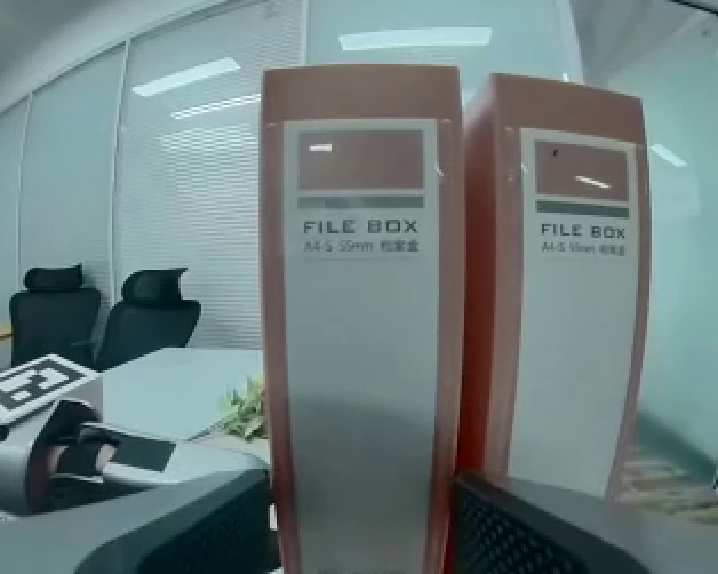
For the surface at (561, 495) and the surface at (412, 56), which is farther from the camera? Tell me briefly. Answer: The surface at (412, 56) is deeper.
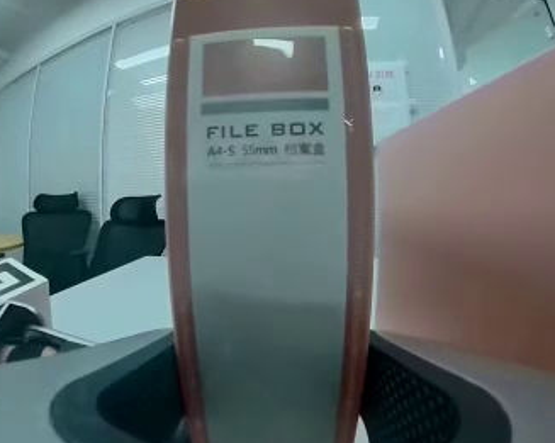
For the surface at (197, 314) and the surface at (68, 150), which is farther from the camera? Tell me briefly. Answer: The surface at (68, 150) is deeper.
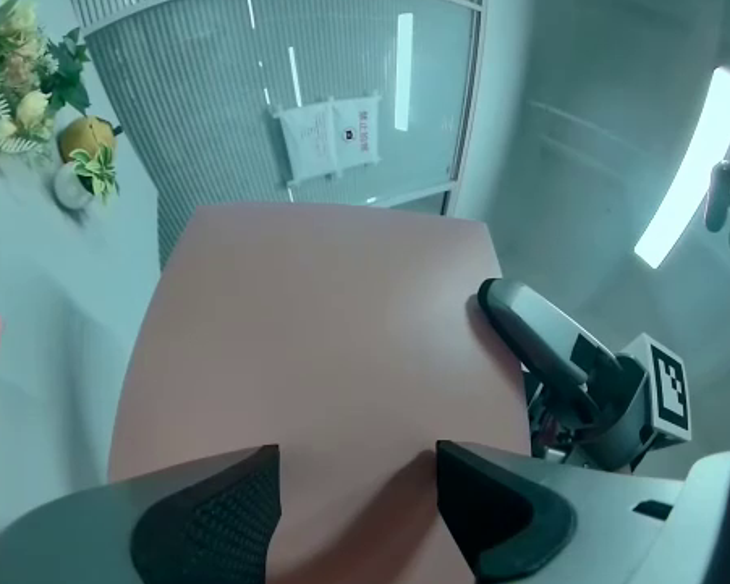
For the surface at (131, 322) and the surface at (405, 395), which is farther from the camera? Tell me briefly. Answer: The surface at (131, 322) is deeper.
